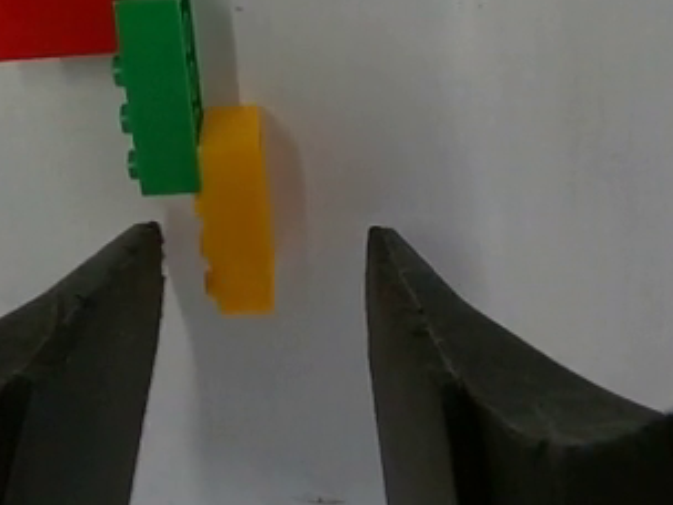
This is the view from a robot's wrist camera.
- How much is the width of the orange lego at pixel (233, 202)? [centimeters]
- Best guess: 1.1 centimeters.
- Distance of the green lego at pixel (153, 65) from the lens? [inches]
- It's 5.0 inches away.
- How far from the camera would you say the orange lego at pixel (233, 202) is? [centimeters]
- The camera is 13.8 centimeters from the orange lego at pixel (233, 202).
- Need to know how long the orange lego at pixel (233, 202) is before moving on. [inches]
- Around 1.3 inches, longest side.
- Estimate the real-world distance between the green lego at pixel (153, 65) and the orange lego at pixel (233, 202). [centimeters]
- I get 2.6 centimeters.
